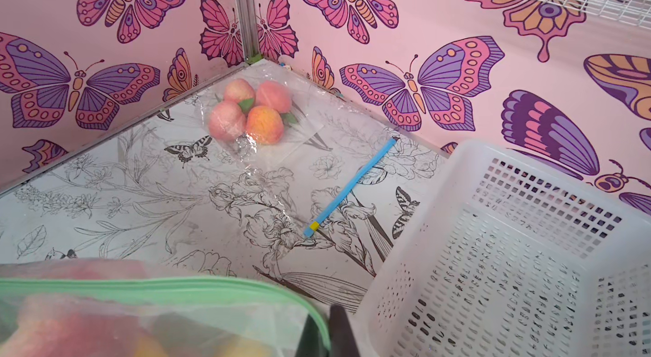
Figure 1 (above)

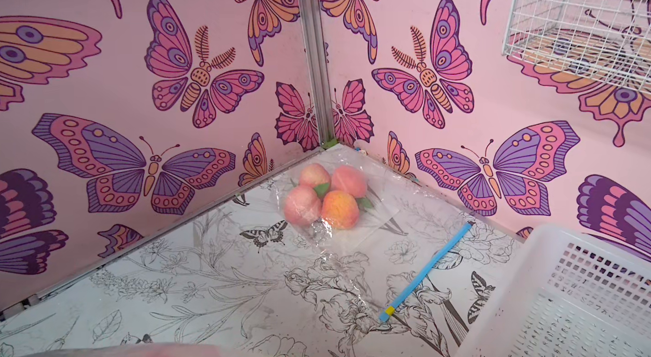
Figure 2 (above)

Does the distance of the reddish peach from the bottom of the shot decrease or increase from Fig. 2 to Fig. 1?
increase
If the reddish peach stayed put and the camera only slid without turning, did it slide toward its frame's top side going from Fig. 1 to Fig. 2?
yes
